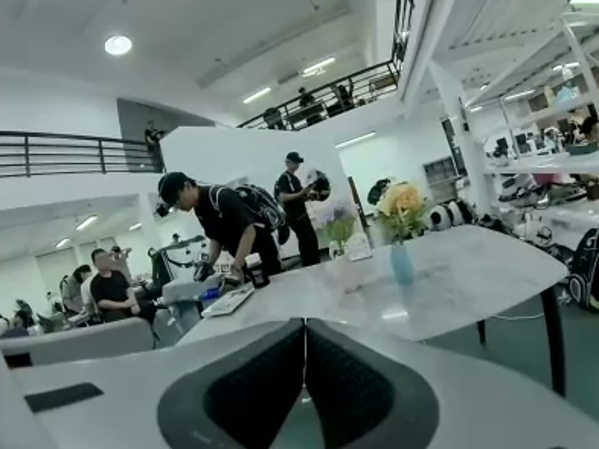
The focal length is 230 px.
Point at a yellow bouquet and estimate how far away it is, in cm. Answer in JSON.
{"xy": [400, 206], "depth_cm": 57.6}
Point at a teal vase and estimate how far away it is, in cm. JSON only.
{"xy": [403, 271], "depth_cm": 64.0}
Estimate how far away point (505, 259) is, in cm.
52.5
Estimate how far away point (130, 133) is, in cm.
462.3
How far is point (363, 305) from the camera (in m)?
0.613
